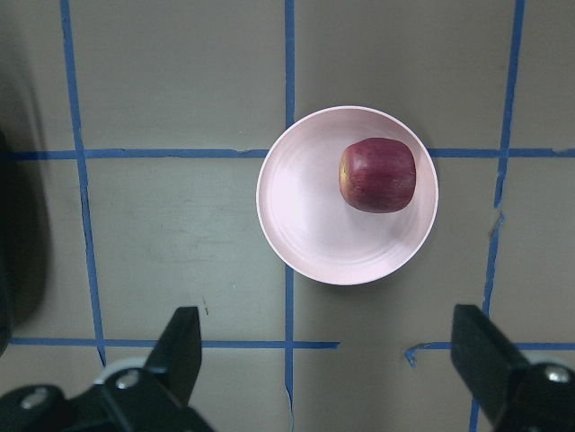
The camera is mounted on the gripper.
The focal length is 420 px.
Operator: Does the plate fit in 10cm of space side to side? Answer in JSON.
Robot: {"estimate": false}
Operator: distance from camera to the plate in centimeters? Answer in JSON.
Robot: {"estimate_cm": 48.5}
